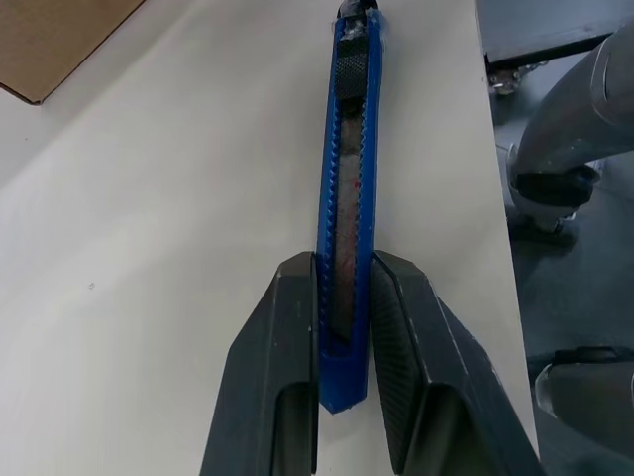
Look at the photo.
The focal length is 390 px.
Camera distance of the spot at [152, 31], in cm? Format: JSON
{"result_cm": 16.8}

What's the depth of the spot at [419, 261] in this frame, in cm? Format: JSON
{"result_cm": 9.6}

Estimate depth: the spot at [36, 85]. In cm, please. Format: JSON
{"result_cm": 17.7}

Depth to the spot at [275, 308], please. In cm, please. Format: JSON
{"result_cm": 7.0}

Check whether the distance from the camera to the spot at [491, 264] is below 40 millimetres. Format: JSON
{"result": false}

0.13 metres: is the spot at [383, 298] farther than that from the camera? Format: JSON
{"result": false}

